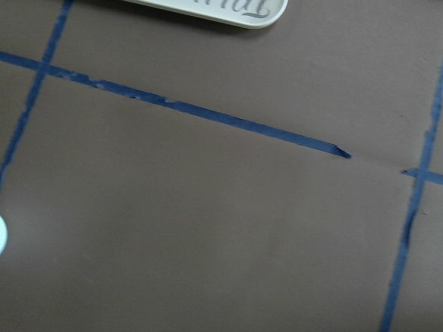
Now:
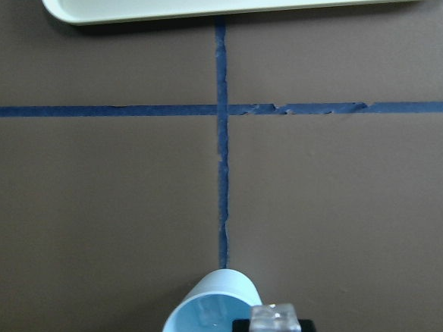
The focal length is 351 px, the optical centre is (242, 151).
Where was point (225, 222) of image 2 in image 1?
[5, 166]
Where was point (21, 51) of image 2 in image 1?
out of view
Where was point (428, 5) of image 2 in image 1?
[250, 35]
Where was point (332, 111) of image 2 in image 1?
[137, 97]
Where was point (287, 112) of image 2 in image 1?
[97, 86]
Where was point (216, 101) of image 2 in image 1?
[40, 59]
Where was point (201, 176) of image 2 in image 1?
[1, 119]
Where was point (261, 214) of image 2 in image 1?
[41, 168]
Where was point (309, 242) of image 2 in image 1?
[75, 208]
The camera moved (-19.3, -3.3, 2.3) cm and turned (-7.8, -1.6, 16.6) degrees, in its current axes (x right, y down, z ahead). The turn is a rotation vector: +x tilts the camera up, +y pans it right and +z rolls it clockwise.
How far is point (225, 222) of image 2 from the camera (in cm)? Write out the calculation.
In image 1: (5, 166)
Lens distortion: small
Without the rotation = (5, 166) rotated by (7.8, 1.6, -16.6) degrees = (28, 183)
Disparity in x = 28 − 225 = -197 px
Pixels from centre = 28 − 242 = -214 px
Depth = (focal length × move right − pixels from centre × move ahead) ÷ disparity = (351 × (-19.3) − (-214) × 2.3) ÷ (-197) = (-6774.3 − (-492.2)) ÷ (-197) = -6282.1 ÷ (-197) = 31.9 cm
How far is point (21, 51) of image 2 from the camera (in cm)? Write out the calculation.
In image 1: out of view, so can't triangulate
Estimated depth ≈ 32.7 cm
